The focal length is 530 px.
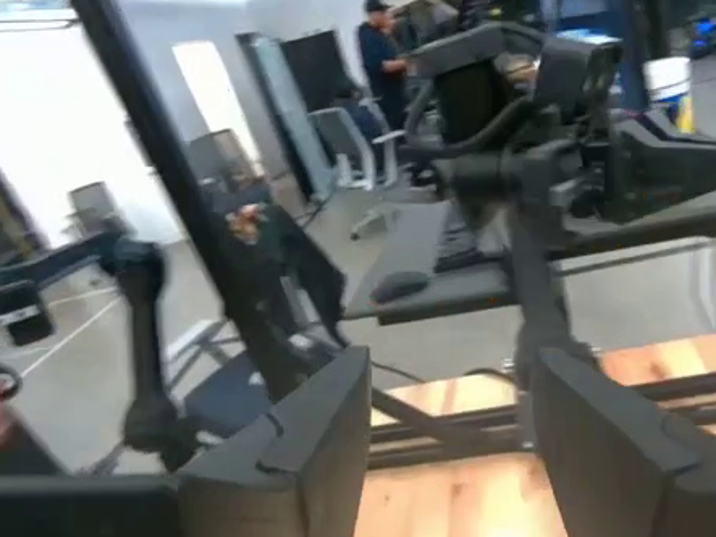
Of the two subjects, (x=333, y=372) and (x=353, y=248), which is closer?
(x=333, y=372)

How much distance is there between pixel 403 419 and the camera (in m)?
0.726

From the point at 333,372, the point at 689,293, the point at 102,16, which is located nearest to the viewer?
the point at 333,372

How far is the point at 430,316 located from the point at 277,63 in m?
4.572

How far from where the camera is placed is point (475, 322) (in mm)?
2658

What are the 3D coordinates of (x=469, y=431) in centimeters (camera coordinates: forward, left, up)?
(73.2, -16.0, -23.3)

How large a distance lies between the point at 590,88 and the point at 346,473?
32.3 cm

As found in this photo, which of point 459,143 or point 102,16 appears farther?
point 102,16

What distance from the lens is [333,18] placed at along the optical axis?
5.158 m

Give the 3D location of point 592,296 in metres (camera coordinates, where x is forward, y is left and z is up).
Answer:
(2.534, -1.181, -0.142)

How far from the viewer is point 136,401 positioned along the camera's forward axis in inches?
32.04

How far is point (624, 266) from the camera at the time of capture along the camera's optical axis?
105.17 inches

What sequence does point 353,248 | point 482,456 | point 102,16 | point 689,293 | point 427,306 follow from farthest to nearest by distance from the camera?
point 353,248 > point 689,293 > point 427,306 > point 482,456 > point 102,16

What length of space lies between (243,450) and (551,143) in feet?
1.060

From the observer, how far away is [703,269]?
94.17 inches

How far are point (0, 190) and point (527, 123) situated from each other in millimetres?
5884

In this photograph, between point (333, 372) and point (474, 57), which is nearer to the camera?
point (333, 372)

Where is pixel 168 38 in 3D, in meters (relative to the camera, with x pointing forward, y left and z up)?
(5.385, 1.856, 2.278)

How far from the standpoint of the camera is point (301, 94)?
5101 mm

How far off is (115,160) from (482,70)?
5898 millimetres

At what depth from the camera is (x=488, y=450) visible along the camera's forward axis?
2.348 ft

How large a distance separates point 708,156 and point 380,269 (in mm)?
972

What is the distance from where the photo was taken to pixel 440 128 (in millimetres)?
395
